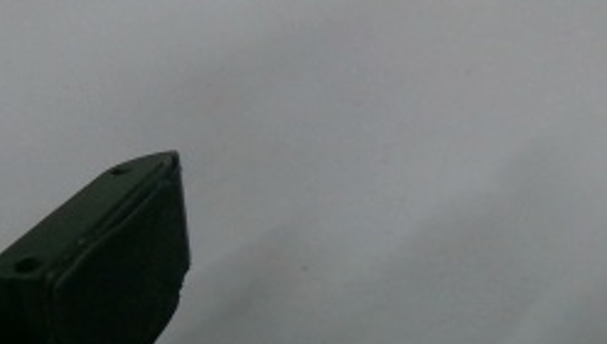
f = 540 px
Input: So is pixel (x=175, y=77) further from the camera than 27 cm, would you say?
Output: No.
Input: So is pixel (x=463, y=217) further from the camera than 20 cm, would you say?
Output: No.
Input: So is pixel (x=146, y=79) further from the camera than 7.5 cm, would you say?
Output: Yes.
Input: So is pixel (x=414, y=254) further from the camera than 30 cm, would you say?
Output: No.
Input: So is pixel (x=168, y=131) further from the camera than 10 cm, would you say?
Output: Yes.
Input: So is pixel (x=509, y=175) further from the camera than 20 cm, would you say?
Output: No.
